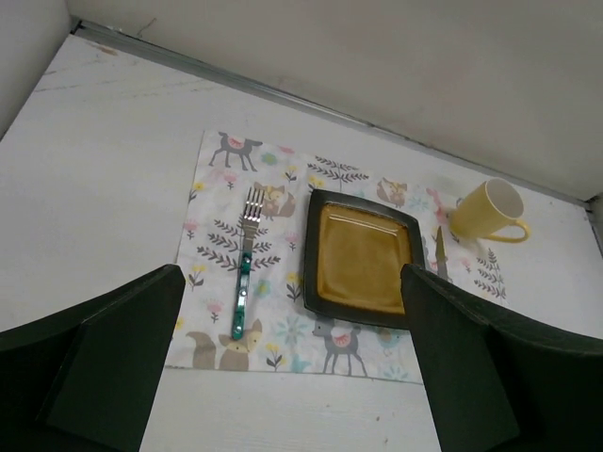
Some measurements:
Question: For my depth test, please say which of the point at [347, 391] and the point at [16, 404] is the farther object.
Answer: the point at [347, 391]

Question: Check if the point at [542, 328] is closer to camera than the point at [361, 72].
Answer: yep

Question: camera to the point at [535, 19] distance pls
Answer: 538 millimetres

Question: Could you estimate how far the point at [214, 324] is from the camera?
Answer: 450 millimetres

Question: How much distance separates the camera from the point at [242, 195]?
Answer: 542 millimetres

